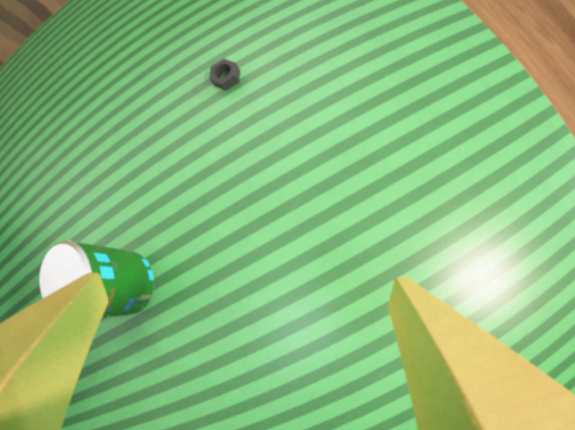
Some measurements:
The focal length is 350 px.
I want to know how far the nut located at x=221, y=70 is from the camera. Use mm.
About 387 mm

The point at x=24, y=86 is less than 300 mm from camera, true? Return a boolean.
False

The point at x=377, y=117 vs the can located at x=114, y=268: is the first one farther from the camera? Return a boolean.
True

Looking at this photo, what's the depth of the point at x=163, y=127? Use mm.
About 396 mm

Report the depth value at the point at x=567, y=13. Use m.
About 1.174 m

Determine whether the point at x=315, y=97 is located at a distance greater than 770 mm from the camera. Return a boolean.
False

